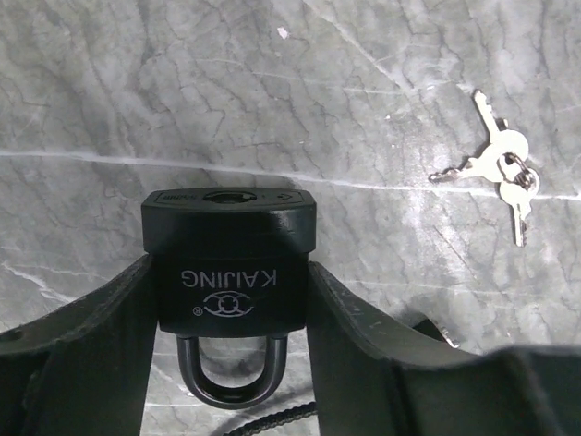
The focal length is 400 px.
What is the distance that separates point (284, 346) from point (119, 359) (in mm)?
66

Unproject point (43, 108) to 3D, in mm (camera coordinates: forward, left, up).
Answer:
(133, 87, 39)

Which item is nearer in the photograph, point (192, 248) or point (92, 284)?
point (192, 248)

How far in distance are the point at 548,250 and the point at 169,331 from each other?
0.502ft

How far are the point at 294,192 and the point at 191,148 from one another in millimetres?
41

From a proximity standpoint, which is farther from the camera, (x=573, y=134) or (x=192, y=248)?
(x=573, y=134)

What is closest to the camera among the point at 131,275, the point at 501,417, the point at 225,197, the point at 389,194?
the point at 501,417

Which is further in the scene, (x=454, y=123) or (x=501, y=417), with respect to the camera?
(x=454, y=123)

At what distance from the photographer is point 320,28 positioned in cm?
13.9

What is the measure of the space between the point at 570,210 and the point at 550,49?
0.205ft

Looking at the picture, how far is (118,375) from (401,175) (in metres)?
0.118

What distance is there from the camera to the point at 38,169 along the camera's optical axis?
138 mm

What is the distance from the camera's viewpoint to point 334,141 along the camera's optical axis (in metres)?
0.149

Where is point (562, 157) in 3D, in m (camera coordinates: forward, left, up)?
(0.162, -0.104, 0.023)

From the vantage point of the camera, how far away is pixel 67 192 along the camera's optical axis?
0.141 m

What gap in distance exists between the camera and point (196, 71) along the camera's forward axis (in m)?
0.137

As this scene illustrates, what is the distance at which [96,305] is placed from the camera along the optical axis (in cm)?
9.1

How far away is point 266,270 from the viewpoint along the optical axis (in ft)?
0.414

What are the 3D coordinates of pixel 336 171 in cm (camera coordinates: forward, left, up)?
(15.2, -1.7, 1.7)

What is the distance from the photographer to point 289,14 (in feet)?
0.448

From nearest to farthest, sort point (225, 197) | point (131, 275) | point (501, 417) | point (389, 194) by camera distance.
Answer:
point (501, 417)
point (131, 275)
point (225, 197)
point (389, 194)

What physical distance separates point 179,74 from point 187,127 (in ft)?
0.061

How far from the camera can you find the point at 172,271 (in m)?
0.124
